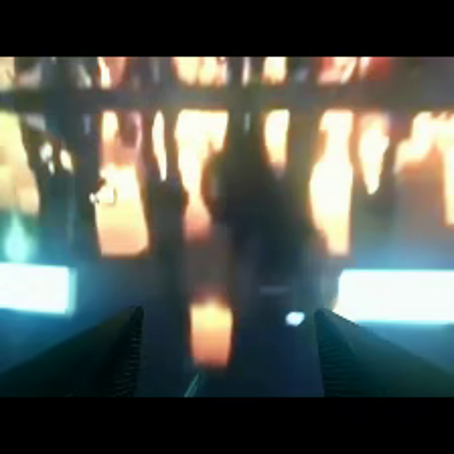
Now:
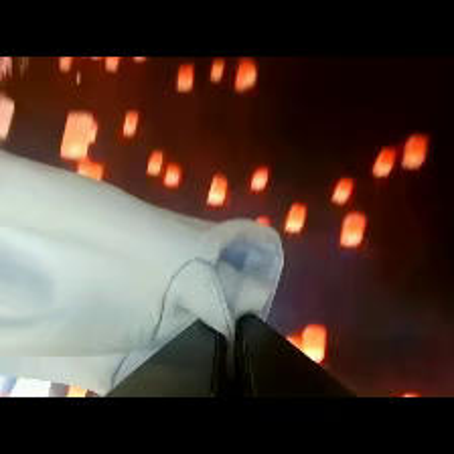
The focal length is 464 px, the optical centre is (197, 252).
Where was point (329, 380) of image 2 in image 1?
on the gripper
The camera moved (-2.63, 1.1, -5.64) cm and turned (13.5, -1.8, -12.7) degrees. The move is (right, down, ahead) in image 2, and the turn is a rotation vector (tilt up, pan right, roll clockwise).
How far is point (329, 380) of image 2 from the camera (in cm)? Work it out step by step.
Same point in image 1: it moves with the camera, so can't triangulate
Depth ≈ 10.8 cm
